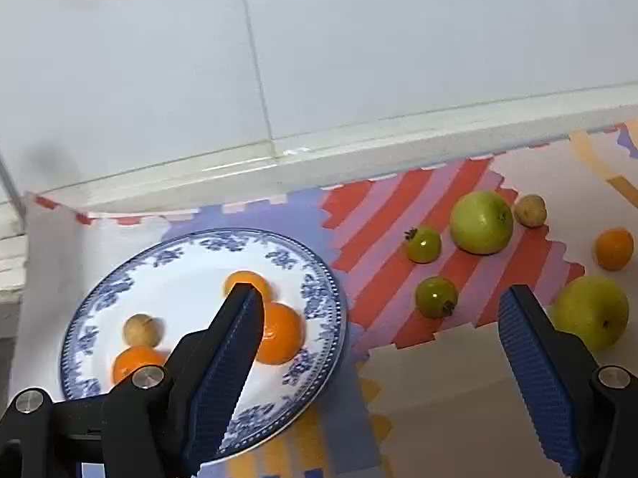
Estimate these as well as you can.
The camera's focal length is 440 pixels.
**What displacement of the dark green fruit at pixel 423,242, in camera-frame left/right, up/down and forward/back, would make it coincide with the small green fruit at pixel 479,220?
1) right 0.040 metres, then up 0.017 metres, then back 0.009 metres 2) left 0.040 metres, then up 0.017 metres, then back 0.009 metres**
1) right 0.040 metres, then up 0.017 metres, then back 0.009 metres

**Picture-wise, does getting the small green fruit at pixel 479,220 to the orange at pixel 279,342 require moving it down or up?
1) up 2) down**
2) down

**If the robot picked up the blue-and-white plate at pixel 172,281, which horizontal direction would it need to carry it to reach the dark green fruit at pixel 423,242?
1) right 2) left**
1) right

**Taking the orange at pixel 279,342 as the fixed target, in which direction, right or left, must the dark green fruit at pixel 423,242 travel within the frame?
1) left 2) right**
1) left

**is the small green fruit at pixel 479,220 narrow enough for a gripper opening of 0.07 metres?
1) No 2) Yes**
2) Yes

